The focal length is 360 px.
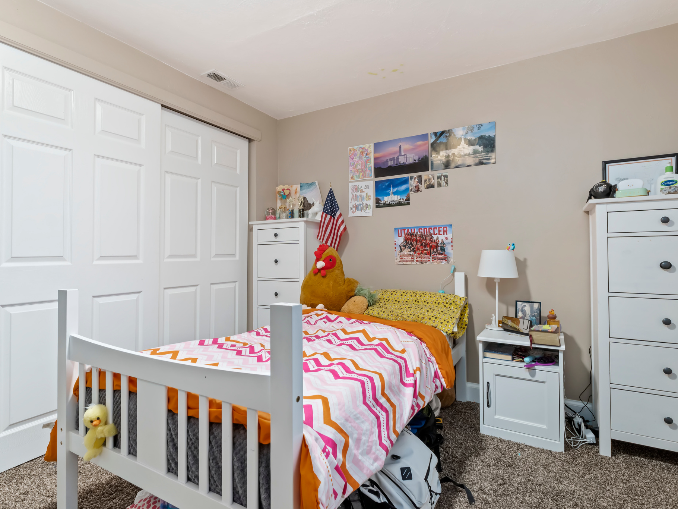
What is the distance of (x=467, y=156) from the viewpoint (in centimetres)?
269

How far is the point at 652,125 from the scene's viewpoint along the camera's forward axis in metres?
2.18

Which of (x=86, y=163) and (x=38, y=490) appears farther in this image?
(x=86, y=163)

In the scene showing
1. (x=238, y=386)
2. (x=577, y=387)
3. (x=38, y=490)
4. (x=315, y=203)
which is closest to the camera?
(x=238, y=386)

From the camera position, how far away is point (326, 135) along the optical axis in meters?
3.28

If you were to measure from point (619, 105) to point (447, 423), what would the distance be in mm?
2228

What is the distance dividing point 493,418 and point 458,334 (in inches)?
20.7

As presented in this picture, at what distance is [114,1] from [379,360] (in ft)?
7.44

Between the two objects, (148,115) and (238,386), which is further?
(148,115)

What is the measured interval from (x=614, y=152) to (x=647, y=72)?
484mm

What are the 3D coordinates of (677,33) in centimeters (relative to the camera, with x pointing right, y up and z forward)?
(194, 127, 213)

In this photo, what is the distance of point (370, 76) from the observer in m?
2.73

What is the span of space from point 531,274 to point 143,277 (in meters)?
2.61

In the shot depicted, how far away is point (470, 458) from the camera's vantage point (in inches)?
74.2

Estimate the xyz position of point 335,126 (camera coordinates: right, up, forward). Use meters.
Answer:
(-0.03, 1.13, 3.24)

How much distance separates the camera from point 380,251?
303 cm

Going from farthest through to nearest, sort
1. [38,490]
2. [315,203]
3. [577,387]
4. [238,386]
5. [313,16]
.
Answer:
[315,203], [577,387], [313,16], [38,490], [238,386]

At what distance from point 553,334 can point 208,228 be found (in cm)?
247

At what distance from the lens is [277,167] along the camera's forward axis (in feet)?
11.7

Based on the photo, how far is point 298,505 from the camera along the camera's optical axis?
2.84ft

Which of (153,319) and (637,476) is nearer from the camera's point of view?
(637,476)

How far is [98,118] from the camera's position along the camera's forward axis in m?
2.15

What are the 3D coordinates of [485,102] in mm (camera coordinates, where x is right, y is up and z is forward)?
(1053, 1089, 2631)
